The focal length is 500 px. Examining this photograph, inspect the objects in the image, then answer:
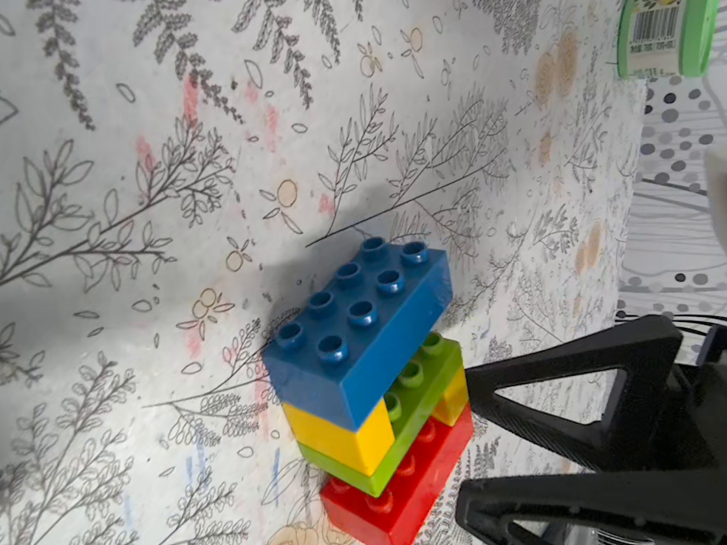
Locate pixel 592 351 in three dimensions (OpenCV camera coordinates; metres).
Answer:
(0.083, 0.028, 0.203)

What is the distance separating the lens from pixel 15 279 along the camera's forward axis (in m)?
0.09

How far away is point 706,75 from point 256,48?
62.6 cm

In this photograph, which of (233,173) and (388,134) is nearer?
(233,173)

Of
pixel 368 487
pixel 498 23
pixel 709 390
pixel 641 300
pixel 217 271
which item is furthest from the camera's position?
pixel 641 300

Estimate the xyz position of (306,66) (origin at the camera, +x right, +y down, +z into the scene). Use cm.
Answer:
(-1.8, -5.8, 15.3)

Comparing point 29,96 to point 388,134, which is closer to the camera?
point 29,96

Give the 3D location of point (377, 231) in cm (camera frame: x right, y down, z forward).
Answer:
(0.4, -1.4, 19.8)

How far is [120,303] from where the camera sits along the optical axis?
0.362 feet

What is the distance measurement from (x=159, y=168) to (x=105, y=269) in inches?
1.03

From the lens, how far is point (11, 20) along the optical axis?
0.09 metres

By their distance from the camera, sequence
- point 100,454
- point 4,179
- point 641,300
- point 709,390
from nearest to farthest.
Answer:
point 4,179 < point 100,454 < point 709,390 < point 641,300

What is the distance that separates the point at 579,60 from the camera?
372 millimetres

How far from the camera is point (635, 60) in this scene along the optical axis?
44.5 centimetres

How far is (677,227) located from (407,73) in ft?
1.83

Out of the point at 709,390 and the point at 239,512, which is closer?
the point at 239,512

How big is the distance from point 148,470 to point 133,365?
0.093 ft

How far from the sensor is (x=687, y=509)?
0.14 m

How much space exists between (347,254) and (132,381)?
90 mm

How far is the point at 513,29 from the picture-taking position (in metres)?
0.28

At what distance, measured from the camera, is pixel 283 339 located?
0.15 m

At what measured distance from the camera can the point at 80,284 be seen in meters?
0.10

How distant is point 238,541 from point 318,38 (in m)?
0.15
